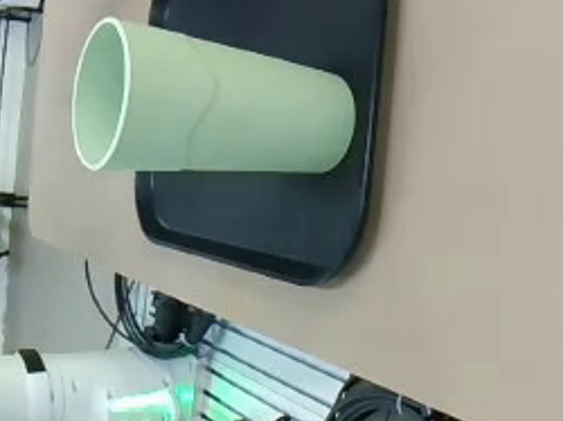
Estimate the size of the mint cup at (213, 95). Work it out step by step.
Physical size ≈ 17.2 cm
Edge pixels: (75, 94), (352, 97)
Size in pixels = sqrt((352 - 75)^2 + (97 - 94)^2) = 277 px
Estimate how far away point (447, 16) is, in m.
0.42
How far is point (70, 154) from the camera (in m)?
0.97
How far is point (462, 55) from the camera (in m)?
0.41
